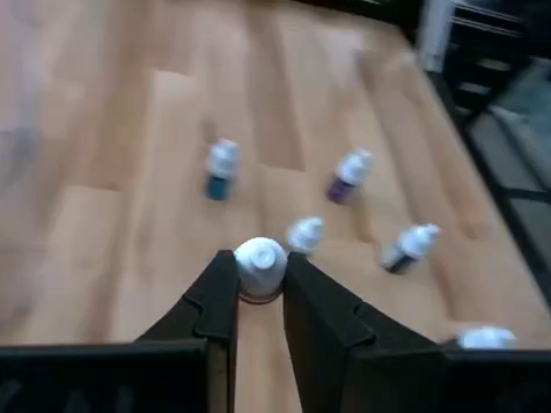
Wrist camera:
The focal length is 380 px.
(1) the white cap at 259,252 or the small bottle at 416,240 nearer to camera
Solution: Depth-wise, of the white cap at 259,252 and the small bottle at 416,240, the nearer is the white cap.
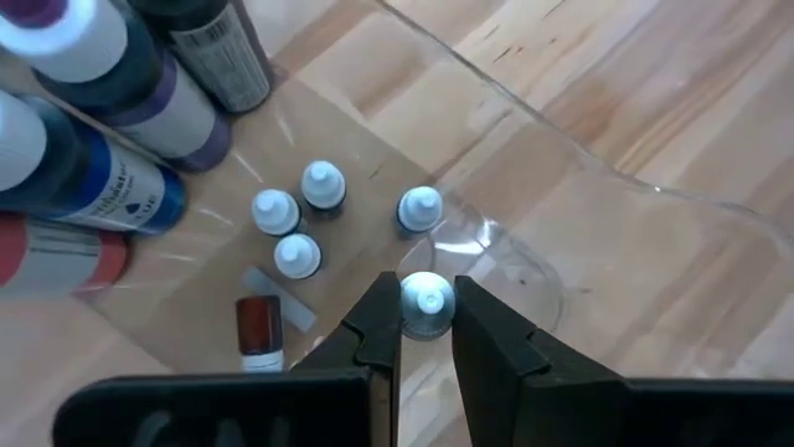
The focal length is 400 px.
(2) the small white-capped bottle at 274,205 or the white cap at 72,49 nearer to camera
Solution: Depth-wise, of the small white-capped bottle at 274,205 and the white cap at 72,49, the nearer is the white cap.
